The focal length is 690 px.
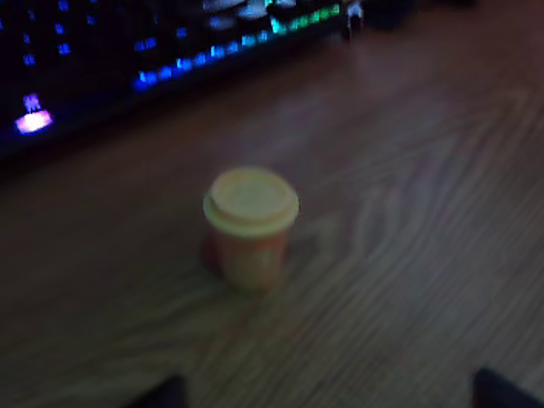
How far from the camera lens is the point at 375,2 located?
1.574 feet

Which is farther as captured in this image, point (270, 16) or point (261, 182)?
point (270, 16)

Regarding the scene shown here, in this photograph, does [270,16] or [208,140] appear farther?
[270,16]

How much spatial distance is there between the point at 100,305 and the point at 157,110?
0.482 ft

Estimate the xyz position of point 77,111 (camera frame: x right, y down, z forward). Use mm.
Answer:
(-93, -44, 342)

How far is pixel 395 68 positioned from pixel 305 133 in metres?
0.10

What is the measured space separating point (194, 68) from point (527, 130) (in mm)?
186

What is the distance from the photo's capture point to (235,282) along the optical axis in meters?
0.28

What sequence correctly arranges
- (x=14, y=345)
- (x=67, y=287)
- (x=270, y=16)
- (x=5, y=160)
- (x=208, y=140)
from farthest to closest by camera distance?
(x=270, y=16), (x=208, y=140), (x=5, y=160), (x=67, y=287), (x=14, y=345)

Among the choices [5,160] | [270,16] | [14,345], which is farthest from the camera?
[270,16]

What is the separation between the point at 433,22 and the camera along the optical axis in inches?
19.36

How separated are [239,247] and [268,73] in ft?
0.63

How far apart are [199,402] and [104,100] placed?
17.3 cm

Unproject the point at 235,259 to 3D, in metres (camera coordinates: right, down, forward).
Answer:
(-0.014, 0.022, 0.269)

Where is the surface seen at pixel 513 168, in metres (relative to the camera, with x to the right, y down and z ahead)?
(0.124, -0.018, 0.354)

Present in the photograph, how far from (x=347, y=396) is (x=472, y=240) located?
0.11 metres

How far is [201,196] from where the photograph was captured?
330 mm

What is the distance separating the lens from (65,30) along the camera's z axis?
371mm

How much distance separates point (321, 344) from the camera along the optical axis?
0.855 ft

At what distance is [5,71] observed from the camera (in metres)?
0.34

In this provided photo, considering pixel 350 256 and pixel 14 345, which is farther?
pixel 350 256

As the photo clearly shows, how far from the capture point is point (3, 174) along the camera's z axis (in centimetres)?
34.0

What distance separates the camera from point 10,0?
386mm
